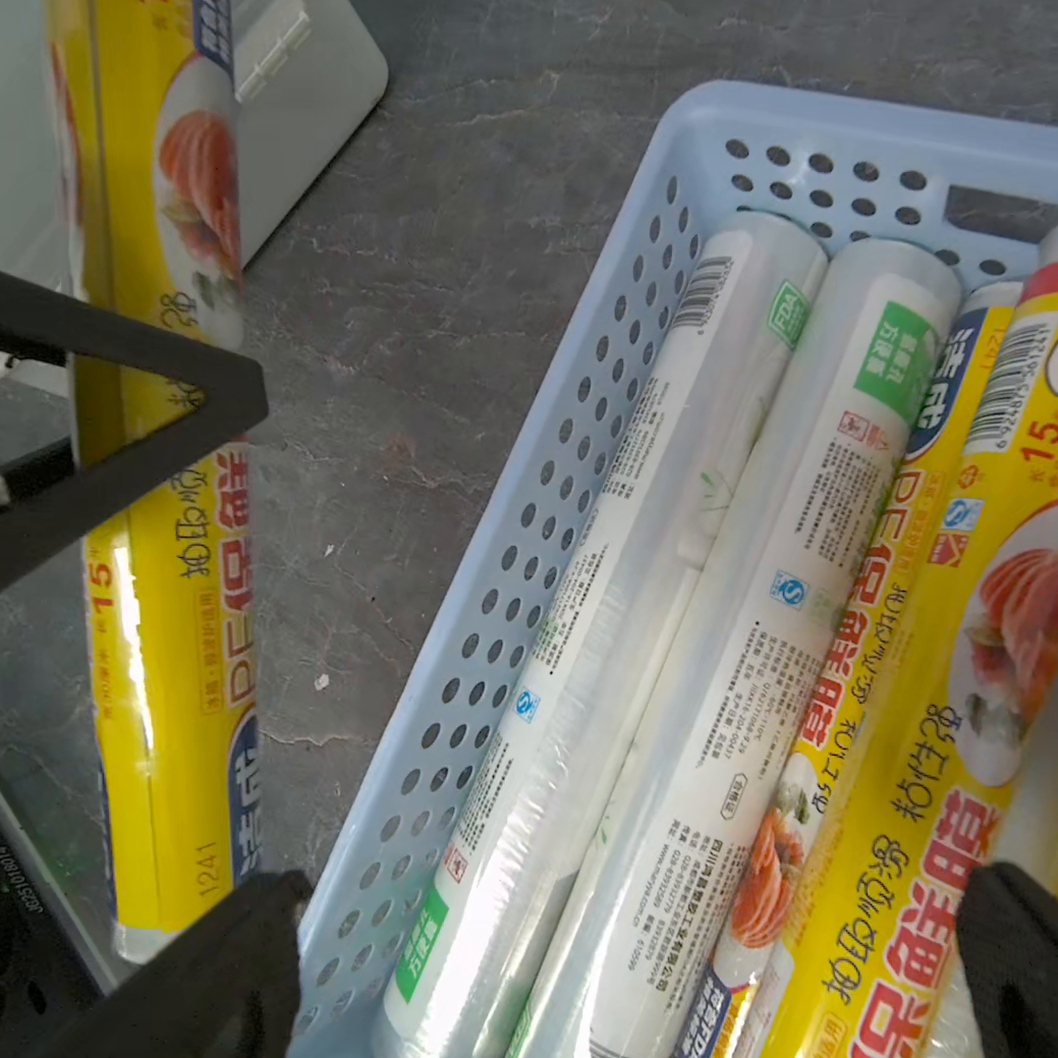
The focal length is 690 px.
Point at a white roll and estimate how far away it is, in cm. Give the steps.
Position in the image: (731, 697)
Endpoints: (657, 683), (792, 737)
Size in the image = sqrt((792 - 657)^2 + (737 - 683)^2) = 145 px
Actual size: about 4.6 cm
Depth = focal length * actual size / size in the image = 690 * 4.6 / 145 = 21.9 cm
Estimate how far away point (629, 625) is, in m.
0.235
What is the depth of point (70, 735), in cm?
35.4
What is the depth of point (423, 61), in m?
0.395
